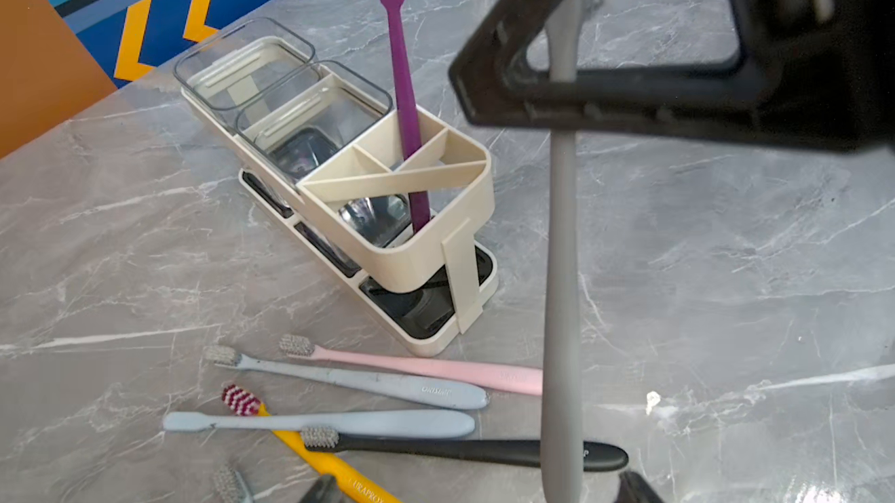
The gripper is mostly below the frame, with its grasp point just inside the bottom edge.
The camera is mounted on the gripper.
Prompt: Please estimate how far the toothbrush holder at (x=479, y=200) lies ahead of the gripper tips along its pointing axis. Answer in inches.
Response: 6

